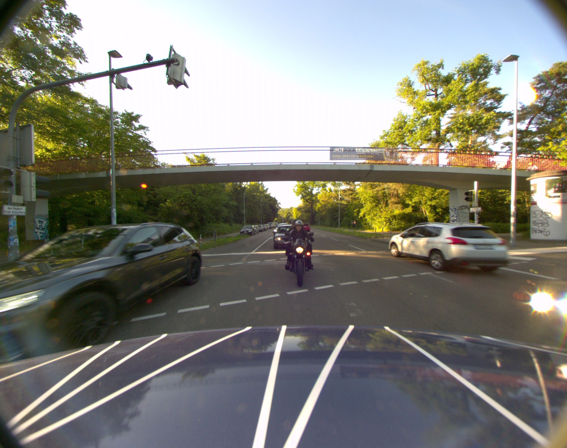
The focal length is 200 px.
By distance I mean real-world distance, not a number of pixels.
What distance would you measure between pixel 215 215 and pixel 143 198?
1237cm

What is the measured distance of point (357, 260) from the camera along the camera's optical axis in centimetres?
875

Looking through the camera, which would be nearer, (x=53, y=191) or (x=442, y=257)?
(x=442, y=257)

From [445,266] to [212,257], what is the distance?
9.89 metres

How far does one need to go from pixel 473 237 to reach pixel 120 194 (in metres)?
31.8

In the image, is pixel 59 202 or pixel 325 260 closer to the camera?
pixel 325 260

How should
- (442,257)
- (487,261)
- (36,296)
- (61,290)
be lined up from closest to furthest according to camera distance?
1. (36,296)
2. (61,290)
3. (487,261)
4. (442,257)

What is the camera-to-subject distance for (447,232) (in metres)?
6.22

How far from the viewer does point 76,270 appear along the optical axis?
2915 millimetres

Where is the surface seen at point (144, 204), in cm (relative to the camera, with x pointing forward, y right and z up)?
(3462, -2429, 379)

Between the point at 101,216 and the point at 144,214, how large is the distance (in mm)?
12337

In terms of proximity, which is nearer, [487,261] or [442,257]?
[487,261]

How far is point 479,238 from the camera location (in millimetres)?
5215

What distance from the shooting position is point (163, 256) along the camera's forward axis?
13.6 feet

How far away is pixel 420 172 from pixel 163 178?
18.9 metres

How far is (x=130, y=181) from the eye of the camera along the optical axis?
15.4 m

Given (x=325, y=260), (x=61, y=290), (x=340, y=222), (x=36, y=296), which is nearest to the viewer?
(x=36, y=296)

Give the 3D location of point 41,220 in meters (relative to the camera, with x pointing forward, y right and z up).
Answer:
(16.60, -20.28, 0.48)

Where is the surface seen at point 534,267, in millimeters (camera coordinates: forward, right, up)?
(4326, 5422, -899)

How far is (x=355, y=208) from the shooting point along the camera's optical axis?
34.2 meters

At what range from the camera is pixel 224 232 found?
3050 centimetres

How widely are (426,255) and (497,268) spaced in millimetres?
2292

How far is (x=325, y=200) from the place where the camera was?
59.4 meters
